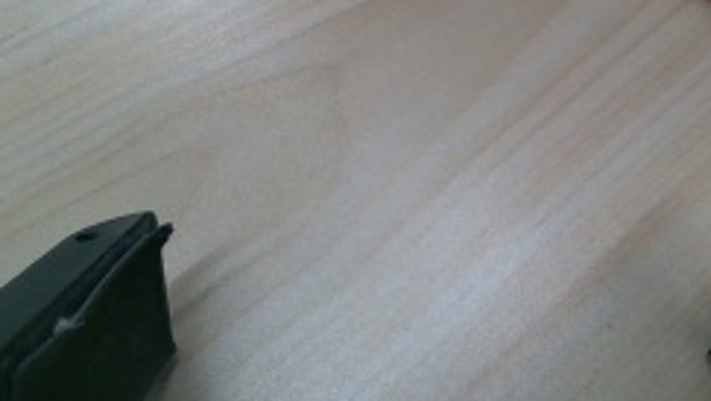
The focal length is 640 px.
what is distance between the surface at 607,92 and the surface at 414,396
In inches, please. Return JSON.
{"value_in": 2.8}
How far is the surface at 689,206 from me, looking through this camera (inches)? Return JSON.
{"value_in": 4.3}
From this vantage point, how far off is the surface at 414,396 (inches)? Return JSON.
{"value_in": 3.8}
Give me the range from the camera to the surface at 607,92. In inches, please. Return JSON.
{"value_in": 4.8}
Under 10 inches from the camera, the surface at 694,68? Return JSON.
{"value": true}
